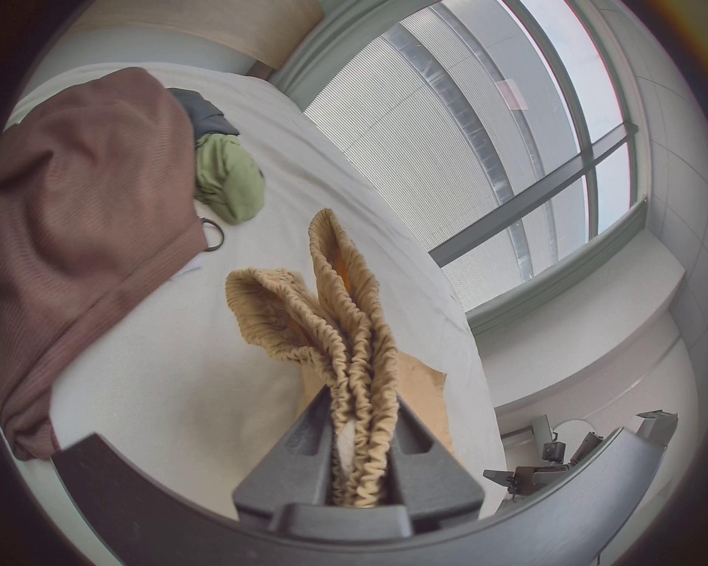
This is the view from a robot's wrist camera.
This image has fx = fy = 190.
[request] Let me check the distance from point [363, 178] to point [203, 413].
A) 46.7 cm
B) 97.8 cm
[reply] B)
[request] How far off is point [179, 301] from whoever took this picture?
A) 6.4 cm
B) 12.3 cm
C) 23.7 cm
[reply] B)
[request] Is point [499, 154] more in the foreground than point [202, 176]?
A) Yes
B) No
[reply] B)
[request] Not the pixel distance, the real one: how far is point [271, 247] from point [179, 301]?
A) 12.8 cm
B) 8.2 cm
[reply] A)
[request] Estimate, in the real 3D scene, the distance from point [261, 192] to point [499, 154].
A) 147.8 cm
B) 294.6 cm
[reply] A)
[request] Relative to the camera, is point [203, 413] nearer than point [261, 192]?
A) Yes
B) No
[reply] A)
